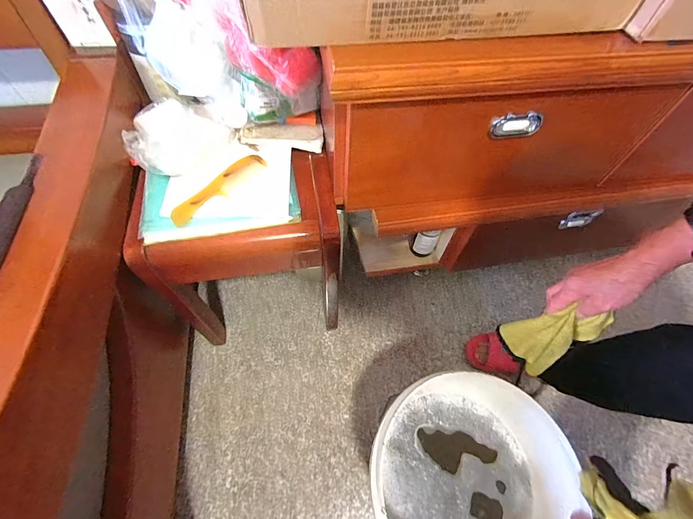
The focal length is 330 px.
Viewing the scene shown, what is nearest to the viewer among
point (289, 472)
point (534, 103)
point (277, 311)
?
point (534, 103)

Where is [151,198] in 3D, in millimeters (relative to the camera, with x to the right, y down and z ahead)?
(-293, -92, 492)

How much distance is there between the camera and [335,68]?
342 mm

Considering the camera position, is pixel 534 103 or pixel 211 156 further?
pixel 211 156

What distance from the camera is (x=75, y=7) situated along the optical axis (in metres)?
0.484

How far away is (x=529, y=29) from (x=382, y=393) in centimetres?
71.6

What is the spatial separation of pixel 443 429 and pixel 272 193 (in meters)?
0.509

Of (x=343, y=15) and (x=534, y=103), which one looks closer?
(x=343, y=15)

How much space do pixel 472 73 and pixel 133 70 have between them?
1.810ft

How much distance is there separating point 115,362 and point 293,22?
737 mm

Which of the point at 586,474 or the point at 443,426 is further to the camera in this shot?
the point at 443,426

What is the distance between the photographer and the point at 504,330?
0.517 meters

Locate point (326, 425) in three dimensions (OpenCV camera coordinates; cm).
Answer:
(-4.4, 37.3, 73.5)

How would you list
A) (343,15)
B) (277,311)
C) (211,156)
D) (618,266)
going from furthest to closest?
(277,311) → (211,156) → (618,266) → (343,15)

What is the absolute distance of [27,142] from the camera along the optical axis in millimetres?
632

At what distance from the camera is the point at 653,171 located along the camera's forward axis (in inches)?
26.75

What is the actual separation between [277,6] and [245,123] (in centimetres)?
28.0

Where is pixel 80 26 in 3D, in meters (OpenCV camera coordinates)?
(-0.409, -0.359, 0.503)

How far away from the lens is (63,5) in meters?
0.479

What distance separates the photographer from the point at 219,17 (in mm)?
447

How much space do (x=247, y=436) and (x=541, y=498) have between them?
569 millimetres

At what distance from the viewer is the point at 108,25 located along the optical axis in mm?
510

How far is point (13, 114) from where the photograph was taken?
0.625 meters
